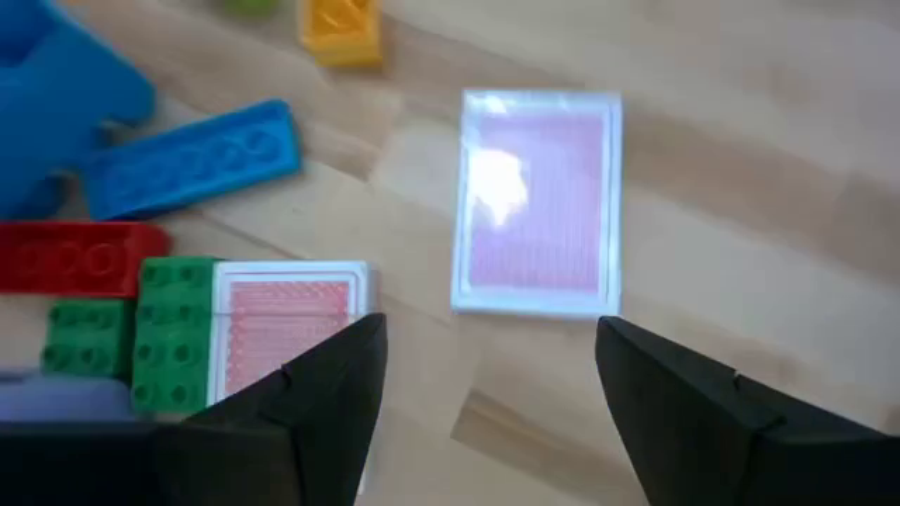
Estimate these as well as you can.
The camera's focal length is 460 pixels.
Question: Q: in the gripper frame, how should the end effector translate to align with the green brick at 144,335, in meters?
Answer: 0.137 metres left, 0.041 metres down

Question: find the forward offset of the green brick at 144,335 from the fingertips along the gripper's axis
Use meters.
Answer: 0.067 metres

